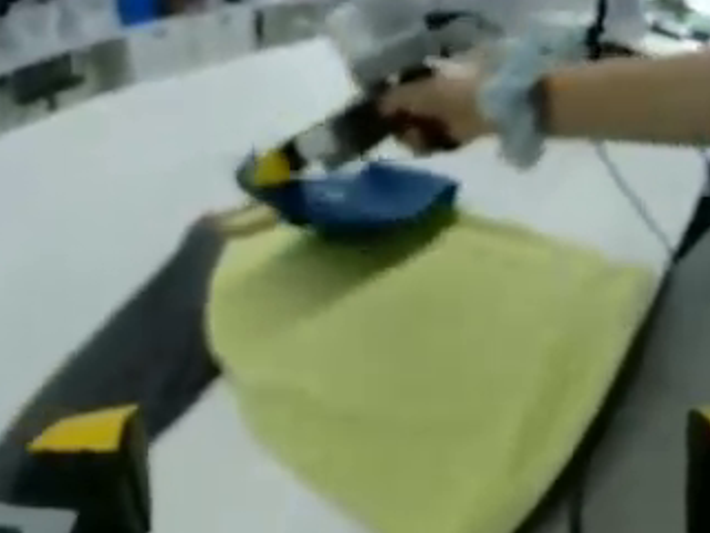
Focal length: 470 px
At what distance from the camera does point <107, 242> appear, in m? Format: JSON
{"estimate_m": 0.504}
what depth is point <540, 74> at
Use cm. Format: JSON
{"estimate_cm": 28.5}
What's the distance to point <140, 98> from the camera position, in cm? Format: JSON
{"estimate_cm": 94.9}
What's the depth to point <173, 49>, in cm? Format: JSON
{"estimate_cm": 221.5}
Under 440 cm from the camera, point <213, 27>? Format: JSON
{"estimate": true}
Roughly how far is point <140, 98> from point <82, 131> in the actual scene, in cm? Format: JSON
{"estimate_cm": 19.2}
